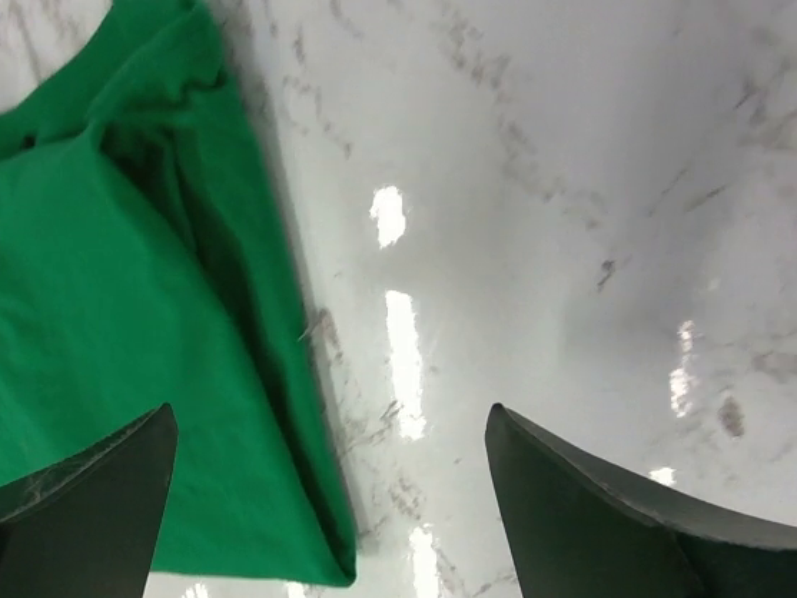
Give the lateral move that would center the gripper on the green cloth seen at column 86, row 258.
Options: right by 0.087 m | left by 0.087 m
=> left by 0.087 m
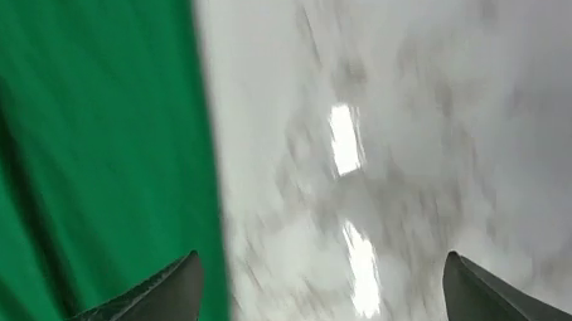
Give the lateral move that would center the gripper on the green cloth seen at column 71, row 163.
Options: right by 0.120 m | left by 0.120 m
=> left by 0.120 m
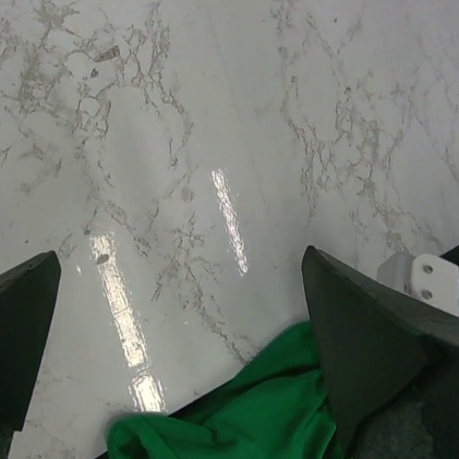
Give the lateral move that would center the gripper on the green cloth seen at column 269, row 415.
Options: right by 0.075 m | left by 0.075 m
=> right by 0.075 m
